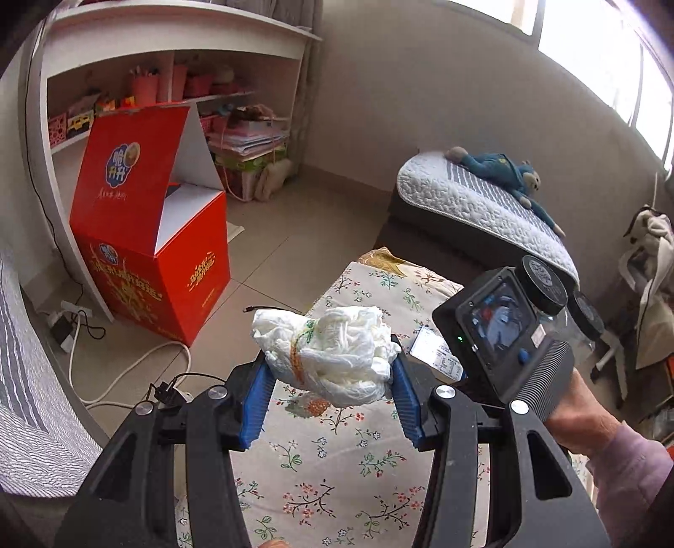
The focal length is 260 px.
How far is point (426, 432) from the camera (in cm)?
6.4
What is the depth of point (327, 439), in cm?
23.8
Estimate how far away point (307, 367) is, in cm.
9.6
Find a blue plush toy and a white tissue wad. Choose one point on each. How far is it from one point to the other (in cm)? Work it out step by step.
Blue plush toy: at (520, 181), depth ≈ 66.1 cm
White tissue wad: at (338, 356), depth ≈ 9.4 cm
Difference in the image plane ≈ 72.9 cm
Depth difference = 66.1 - 9.4 = 56.7 cm
Total distance = √(difference in the image plane² + depth difference²) = √(72.9² + 56.7²) = 92.4 cm
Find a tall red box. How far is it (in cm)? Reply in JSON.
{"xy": [151, 236], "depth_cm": 33.2}
